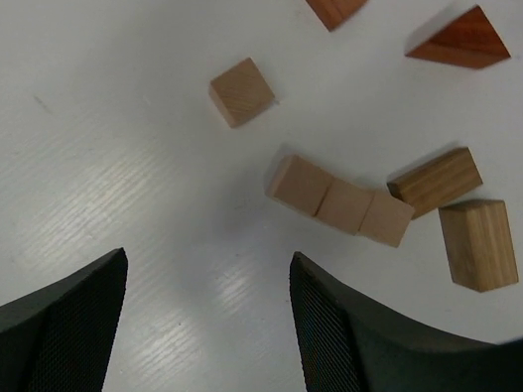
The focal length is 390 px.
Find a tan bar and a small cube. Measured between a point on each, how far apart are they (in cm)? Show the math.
Tan bar: pixel (435, 182), depth ≈ 27.2 cm
Small cube: pixel (241, 92), depth ≈ 24.3 cm
Gap across the image ≈ 14.8 cm
Depth gap = 27.2 − 24.3 = 2.9 cm
Straight-line distance = √(gap across the image² + depth gap²) = √(14.8² + 2.9²) = 15.1 cm
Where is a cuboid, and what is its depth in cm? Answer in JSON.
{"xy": [477, 244], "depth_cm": 26.2}
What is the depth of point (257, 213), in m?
0.277
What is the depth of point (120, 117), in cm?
26.5
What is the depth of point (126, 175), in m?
0.268
